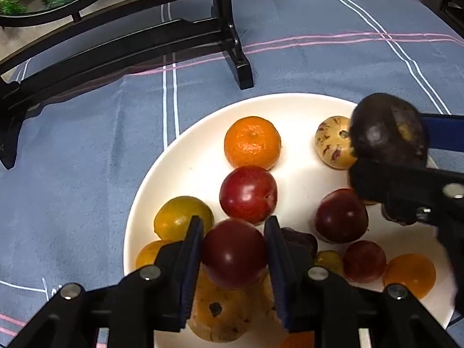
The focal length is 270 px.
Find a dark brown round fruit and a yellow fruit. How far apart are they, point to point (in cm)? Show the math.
Dark brown round fruit: at (364, 258), depth ≈ 15.0 cm
Yellow fruit: at (171, 223), depth ≈ 16.9 cm
Offset across the image ≈ 12.9 cm
Depth offset = 16.9 - 15.0 = 1.9 cm
Total distance = √(offset across the image² + depth offset²) = √(12.9² + 1.9²) = 13.0 cm
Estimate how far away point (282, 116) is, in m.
0.24
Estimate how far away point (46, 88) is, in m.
0.29
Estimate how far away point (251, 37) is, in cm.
34.8
